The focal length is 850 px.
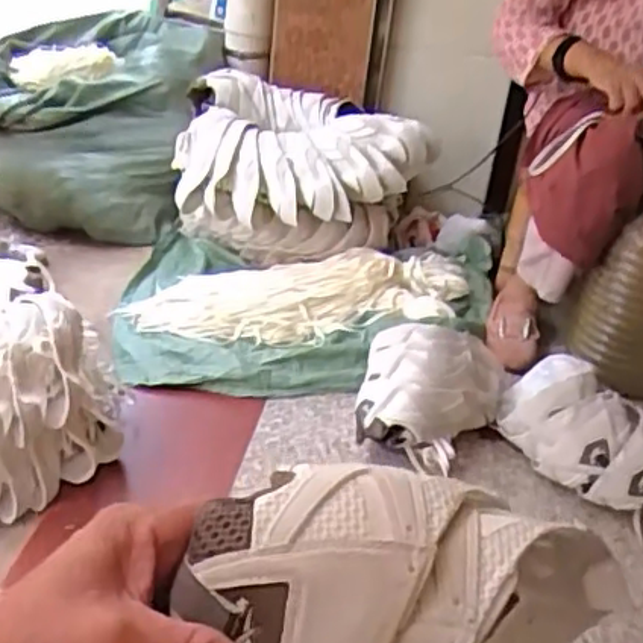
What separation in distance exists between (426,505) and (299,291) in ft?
4.015

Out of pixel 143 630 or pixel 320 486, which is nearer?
pixel 143 630

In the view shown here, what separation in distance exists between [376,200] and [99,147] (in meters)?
0.653

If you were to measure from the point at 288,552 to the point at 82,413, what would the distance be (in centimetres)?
94.4

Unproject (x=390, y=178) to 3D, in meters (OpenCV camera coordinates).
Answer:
(0.127, -0.264, 1.565)

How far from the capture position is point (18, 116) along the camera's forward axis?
1.898 meters

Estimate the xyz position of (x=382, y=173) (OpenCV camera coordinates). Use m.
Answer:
(0.112, -0.270, 1.552)

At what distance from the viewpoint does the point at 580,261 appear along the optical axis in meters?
1.361

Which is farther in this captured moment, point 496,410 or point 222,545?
point 496,410

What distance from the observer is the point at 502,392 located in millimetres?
1312

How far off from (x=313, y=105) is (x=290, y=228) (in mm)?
268

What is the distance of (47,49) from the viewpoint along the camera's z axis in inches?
81.60

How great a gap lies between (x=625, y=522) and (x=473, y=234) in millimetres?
699

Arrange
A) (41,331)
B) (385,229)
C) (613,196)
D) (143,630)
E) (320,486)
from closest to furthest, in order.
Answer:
1. (143,630)
2. (320,486)
3. (41,331)
4. (613,196)
5. (385,229)

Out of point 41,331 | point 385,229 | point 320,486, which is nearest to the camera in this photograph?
point 320,486

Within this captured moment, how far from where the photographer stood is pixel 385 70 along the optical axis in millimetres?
1850

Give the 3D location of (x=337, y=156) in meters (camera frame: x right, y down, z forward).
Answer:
(0.029, -0.300, 1.543)

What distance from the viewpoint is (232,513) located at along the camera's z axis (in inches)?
11.79

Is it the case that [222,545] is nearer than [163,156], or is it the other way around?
[222,545]

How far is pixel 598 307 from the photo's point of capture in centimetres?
137.5

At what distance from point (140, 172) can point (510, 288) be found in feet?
2.695

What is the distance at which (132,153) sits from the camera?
5.891 ft

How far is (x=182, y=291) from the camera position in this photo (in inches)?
60.90
